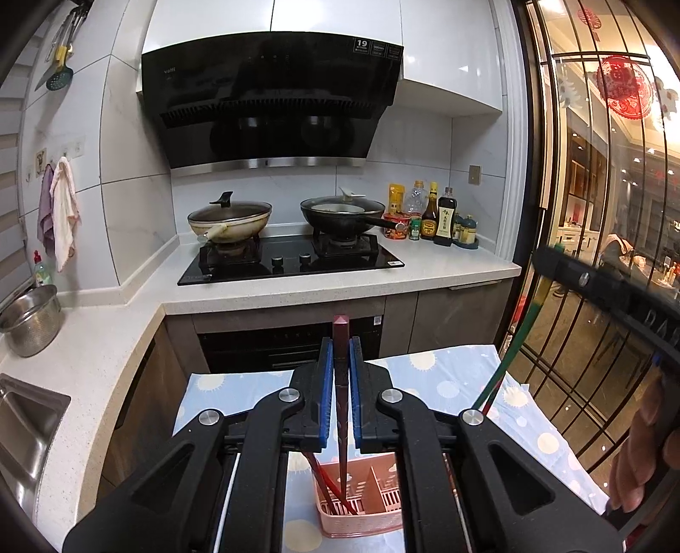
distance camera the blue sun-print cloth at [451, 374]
49.5 cm.

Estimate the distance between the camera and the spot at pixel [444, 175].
130.8 cm.

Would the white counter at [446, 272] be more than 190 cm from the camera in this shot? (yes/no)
No.

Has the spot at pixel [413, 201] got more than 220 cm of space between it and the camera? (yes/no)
No.

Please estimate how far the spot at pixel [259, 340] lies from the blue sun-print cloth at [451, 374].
54.7 cm.

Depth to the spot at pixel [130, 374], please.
38.5 cm.

